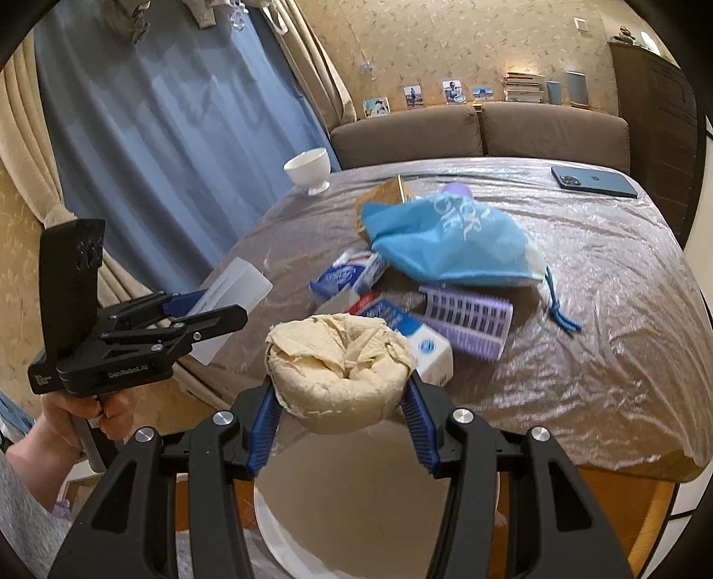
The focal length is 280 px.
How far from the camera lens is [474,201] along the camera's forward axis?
20.9cm

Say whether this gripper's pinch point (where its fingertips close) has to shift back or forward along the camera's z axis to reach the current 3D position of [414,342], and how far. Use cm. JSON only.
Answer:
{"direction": "forward", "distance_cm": 4.7}

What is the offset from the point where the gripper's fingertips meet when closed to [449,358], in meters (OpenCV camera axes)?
(0.071, 0.004, 0.047)

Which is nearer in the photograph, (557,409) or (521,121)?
(557,409)

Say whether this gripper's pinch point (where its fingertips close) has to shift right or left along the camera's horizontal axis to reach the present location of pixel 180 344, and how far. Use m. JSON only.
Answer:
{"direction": "left", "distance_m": 0.077}

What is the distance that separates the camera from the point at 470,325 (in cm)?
18.7

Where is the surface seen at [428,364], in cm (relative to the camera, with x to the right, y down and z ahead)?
(5.3, 4.0, 16.3)

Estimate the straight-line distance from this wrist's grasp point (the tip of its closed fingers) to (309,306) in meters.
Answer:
0.197

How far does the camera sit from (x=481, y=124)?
4.068 ft

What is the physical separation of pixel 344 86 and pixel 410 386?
211.7 cm

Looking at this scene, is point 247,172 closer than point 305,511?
No

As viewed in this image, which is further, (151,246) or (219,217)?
(219,217)

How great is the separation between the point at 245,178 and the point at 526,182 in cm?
122.7

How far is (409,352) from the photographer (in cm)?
11.1

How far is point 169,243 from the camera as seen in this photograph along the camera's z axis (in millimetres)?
909

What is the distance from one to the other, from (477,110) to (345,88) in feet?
3.083

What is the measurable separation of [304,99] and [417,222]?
1.858 m

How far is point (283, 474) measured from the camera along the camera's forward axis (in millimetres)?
194

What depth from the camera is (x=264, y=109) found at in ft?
3.973

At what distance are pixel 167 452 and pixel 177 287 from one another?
1.093 meters

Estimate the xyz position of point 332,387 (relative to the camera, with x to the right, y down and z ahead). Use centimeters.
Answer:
(-0.4, 3.1, 9.3)

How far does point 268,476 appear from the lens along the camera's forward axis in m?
0.197

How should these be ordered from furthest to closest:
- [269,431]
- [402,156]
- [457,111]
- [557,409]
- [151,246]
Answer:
[402,156] → [457,111] → [151,246] → [557,409] → [269,431]

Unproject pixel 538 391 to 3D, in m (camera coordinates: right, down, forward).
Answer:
(0.149, 0.070, 0.162)

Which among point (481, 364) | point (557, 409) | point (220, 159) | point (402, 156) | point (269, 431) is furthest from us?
point (402, 156)

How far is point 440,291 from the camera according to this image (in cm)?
20.9

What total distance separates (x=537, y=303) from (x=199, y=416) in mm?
1388
